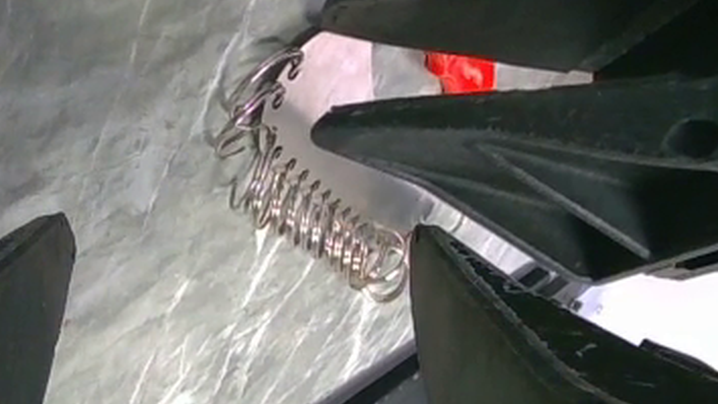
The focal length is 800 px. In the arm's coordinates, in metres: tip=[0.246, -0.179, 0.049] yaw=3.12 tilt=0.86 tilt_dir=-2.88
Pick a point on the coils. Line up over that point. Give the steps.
Coils: pixel (311, 218)
Spot straight below the gripper: (101, 145)
Offset right in the picture ≈ 0.072 m
Offset up in the picture ≈ -0.070 m
Picture right, in the arm's axes = (cos(yaw), sin(yaw)) = (cos(3.12), sin(3.12)) = (-1.000, 0.022)
Picture up, in the arm's axes = (-sin(yaw), cos(yaw)) = (-0.022, -1.000)
Move = offset right × picture right + offset up × picture up = 0.072 × (-1.000, 0.022) + (-0.070) × (-0.022, -1.000) = (-0.070, 0.072) m
Target = tip + move = (0.246, -0.179) + (-0.070, 0.072) = (0.176, -0.107) m
Distance to move = √((-0.070)² + 0.072²) = 0.100 m
Lined up already (within 0.02 m)? 0.100 ≥ 0.02, so no
